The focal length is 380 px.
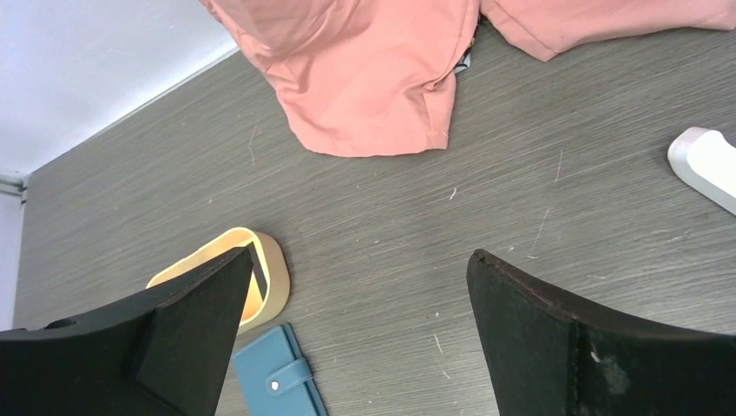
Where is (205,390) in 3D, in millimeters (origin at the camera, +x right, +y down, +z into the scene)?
(-46, 52, 109)

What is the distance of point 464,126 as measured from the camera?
0.362 m

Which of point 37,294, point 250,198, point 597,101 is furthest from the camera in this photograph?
point 37,294

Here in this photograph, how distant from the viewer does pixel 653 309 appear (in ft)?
0.886

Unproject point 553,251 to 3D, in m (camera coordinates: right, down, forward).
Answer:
(0.156, 0.032, 0.306)

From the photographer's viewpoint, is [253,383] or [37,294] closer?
[253,383]

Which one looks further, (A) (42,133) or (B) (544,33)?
(A) (42,133)

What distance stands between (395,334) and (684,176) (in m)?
0.260

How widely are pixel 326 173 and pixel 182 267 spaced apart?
8.11 inches

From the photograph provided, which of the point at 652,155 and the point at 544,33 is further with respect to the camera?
the point at 544,33

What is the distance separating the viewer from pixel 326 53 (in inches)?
16.01

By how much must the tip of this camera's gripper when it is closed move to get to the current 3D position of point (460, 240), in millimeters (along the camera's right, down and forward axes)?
(91, 7, 191)

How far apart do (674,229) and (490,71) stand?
0.203m

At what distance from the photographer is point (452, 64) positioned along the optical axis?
1.155ft

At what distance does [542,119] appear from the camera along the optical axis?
33.2 cm

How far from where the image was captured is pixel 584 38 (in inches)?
12.62

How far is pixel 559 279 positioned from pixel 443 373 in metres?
0.124

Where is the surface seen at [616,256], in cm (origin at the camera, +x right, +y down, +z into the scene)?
(19.5, 3.4, 28.7)

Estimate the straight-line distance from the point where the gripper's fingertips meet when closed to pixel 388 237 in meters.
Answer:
0.224

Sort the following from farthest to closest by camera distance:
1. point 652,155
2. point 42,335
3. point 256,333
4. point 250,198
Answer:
point 250,198 > point 256,333 > point 652,155 > point 42,335

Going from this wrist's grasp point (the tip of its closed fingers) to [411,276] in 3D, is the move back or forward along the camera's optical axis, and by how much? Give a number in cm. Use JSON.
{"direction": "forward", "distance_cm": 20.4}

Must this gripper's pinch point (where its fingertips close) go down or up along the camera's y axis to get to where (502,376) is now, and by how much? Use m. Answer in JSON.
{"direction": "down", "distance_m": 0.032}

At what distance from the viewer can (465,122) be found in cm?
36.2

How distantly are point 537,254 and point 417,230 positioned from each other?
0.106m

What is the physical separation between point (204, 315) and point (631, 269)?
0.996 ft

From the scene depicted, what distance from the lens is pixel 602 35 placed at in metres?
0.316

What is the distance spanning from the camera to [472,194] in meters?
0.345
